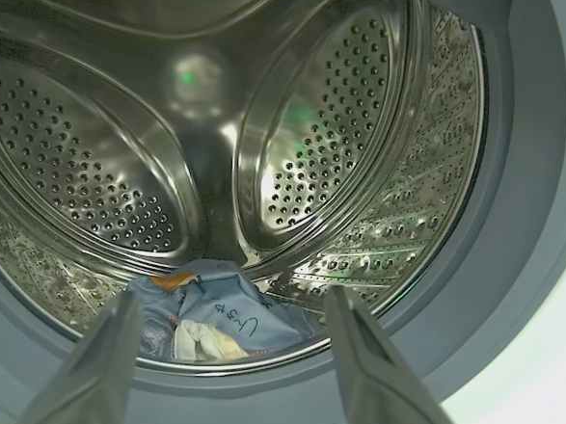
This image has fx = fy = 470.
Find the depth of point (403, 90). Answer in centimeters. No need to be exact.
52 centimeters.
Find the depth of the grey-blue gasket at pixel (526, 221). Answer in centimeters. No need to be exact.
24 centimeters.
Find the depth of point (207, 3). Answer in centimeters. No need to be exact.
42 centimeters.
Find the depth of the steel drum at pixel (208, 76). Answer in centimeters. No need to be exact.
45 centimeters.
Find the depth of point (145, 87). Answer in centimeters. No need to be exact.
44 centimeters.
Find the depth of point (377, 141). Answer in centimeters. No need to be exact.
55 centimeters.
